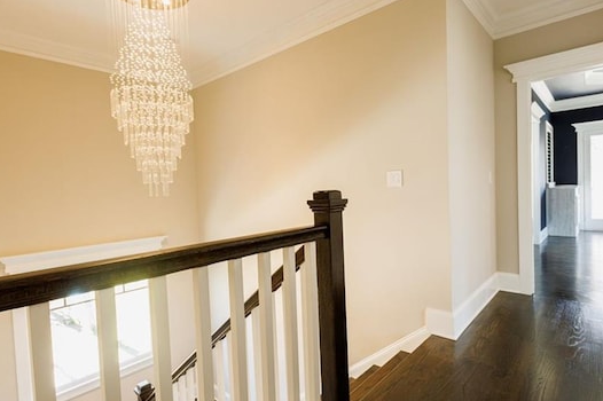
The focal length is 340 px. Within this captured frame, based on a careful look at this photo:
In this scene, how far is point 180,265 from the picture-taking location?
1.00 metres

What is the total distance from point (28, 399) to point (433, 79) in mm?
4583

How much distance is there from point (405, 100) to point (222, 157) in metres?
2.53

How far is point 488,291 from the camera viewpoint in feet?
9.81

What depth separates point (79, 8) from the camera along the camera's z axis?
303 cm

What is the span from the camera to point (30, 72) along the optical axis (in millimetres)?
3547

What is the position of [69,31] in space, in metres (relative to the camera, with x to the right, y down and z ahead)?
(-2.21, -1.61, 3.41)

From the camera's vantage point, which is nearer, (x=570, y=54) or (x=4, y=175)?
(x=570, y=54)

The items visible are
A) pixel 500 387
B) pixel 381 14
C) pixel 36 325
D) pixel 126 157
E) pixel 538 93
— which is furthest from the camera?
pixel 538 93

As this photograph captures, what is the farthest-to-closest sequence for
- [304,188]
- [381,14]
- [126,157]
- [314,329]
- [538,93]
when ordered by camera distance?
[538,93]
[126,157]
[304,188]
[381,14]
[314,329]

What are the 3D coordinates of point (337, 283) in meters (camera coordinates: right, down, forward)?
(0.16, 0.36, 1.49)

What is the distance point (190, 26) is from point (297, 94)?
1200mm

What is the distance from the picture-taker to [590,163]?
21.4ft

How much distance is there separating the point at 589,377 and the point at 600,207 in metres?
6.52

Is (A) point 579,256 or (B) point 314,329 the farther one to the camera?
(A) point 579,256

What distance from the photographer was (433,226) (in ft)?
7.87

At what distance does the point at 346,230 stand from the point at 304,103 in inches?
50.4

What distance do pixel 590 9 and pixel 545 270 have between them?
8.99 ft

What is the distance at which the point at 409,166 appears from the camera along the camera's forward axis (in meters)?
2.52

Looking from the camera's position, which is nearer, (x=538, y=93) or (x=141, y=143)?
(x=141, y=143)

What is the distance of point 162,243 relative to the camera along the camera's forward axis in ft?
14.7

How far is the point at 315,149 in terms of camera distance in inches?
126

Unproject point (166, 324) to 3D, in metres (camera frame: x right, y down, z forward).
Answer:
(-0.37, 0.35, 0.97)
